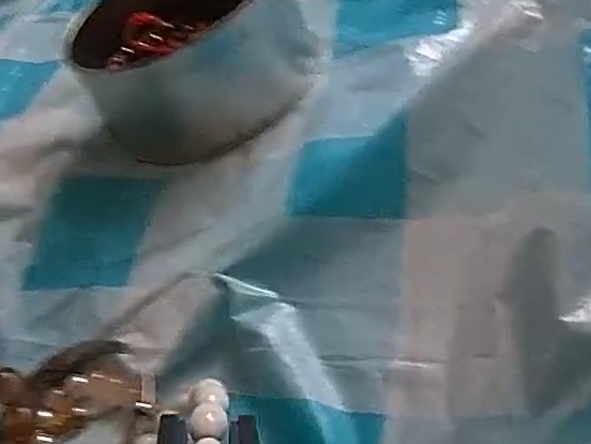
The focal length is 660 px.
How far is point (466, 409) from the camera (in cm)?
15.1
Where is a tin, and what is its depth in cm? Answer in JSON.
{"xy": [194, 63], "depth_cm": 22.8}
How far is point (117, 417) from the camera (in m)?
0.197
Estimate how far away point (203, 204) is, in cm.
23.8
